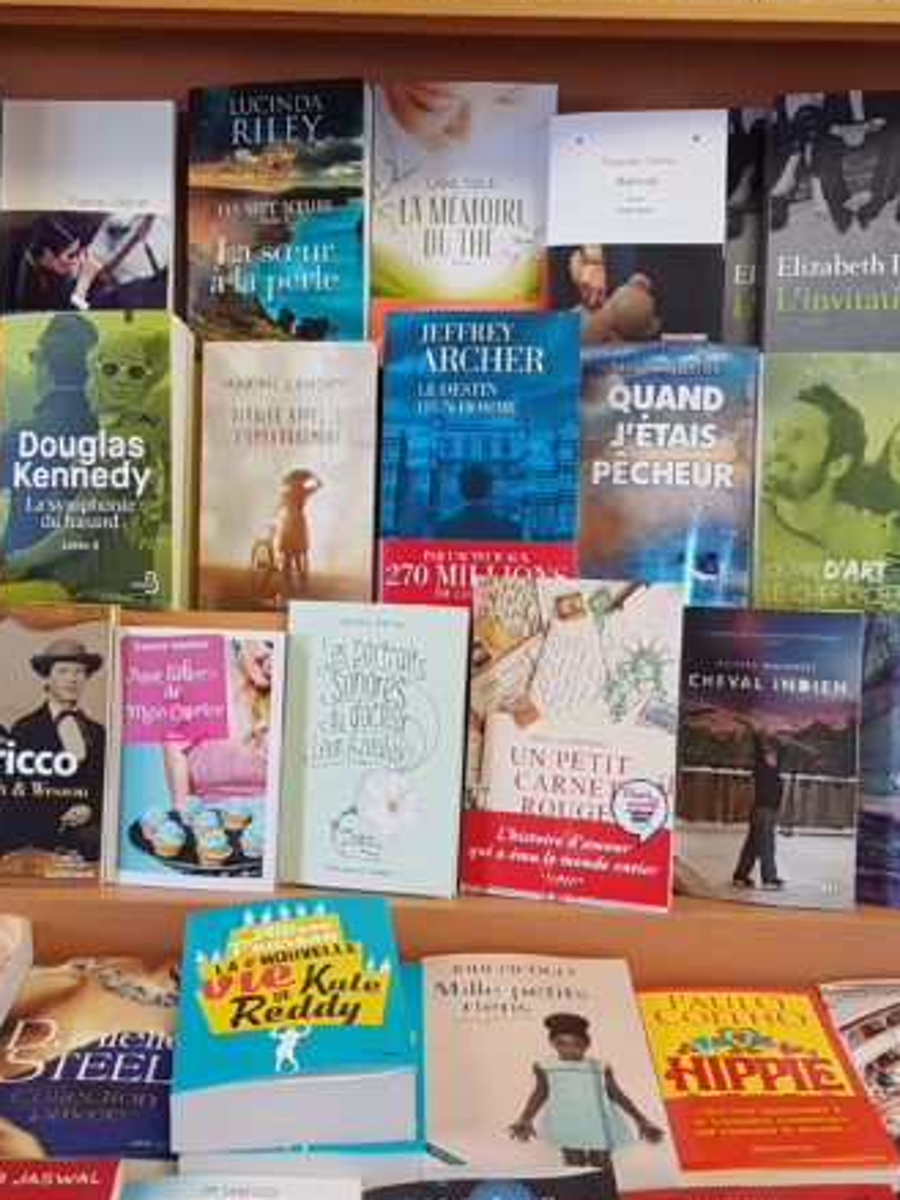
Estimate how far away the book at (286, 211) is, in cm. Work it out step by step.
Opposite edges: (274, 82), (274, 341)
True span ≈ 21.7 cm
Span in pixels = 341 - 82 = 259 px
Focal length ≈ 1540 px
Depth = focal length * true span / span in pixels = 1540 * 21.7 / 259 = 129.0 cm
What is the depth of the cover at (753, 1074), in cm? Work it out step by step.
Opposite edges: (639, 993), (897, 1182)
True span ≈ 21.5 cm
Span in pixels = sqrt((897 - 639)^2 + (1182 - 993)^2) = 320 px
Depth = focal length * true span / span in pixels = 1540 * 21.5 / 320 = 103.5 cm
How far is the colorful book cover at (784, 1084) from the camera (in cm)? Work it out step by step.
Opposite edges: (638, 993), (896, 1180)
True span ≈ 21.4 cm
Span in pixels = sqrt((896 - 638)^2 + (1180 - 993)^2) = 319 px
Depth = focal length * true span / span in pixels = 1540 * 21.4 / 319 = 103.3 cm
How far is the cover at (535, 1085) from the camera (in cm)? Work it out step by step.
Opposite edges: (424, 1071), (656, 1071)
True span ≈ 14.9 cm
Span in pixels = 656 - 424 = 232 px
Depth = focal length * true span / span in pixels = 1540 * 14.9 / 232 = 98.9 cm
